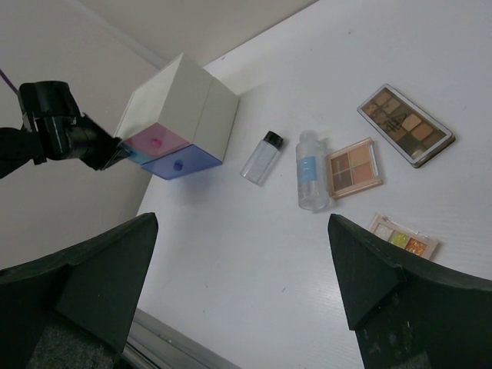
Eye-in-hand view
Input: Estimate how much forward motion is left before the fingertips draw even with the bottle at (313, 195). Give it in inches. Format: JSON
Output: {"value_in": 6.2}
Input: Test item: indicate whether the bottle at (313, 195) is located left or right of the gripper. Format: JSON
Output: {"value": "right"}
